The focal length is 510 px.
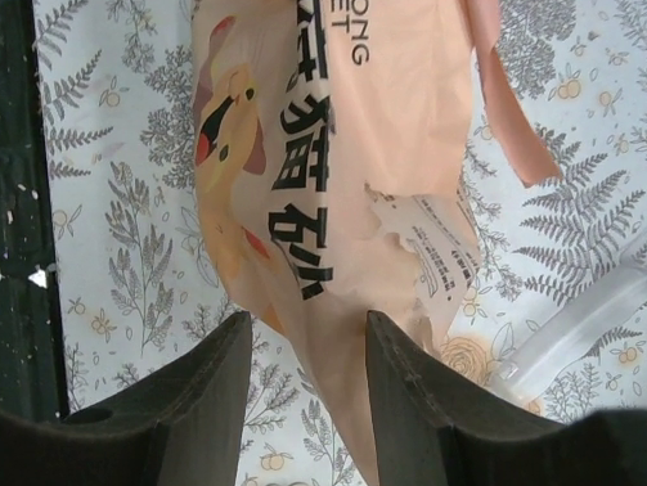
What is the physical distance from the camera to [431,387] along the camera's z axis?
0.289 feet

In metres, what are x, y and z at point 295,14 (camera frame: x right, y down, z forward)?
(-0.009, -0.075, 0.168)

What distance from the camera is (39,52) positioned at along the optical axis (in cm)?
27.6

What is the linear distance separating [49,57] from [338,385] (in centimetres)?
24.7

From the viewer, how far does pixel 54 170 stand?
278 millimetres

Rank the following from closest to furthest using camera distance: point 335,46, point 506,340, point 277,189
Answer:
1. point 277,189
2. point 335,46
3. point 506,340

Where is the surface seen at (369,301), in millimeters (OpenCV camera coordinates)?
(14, 17, 149)

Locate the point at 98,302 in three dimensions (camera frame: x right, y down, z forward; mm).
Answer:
(-128, 34, 283)

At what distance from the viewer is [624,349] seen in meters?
0.34

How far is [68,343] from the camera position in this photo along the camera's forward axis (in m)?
0.28

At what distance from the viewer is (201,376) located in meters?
0.09

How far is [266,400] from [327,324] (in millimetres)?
171

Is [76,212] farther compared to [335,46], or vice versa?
[76,212]

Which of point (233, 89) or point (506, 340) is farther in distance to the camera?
point (506, 340)

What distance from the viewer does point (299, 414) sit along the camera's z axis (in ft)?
0.99

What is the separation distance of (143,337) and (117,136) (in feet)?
0.38

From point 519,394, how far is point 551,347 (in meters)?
0.03

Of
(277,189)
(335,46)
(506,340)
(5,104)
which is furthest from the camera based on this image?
(506,340)

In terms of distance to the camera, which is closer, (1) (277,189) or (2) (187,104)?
(1) (277,189)

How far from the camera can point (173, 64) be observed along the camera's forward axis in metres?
0.29

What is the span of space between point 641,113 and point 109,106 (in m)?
0.34

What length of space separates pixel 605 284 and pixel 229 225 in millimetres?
244

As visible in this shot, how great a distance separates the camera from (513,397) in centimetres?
30.3
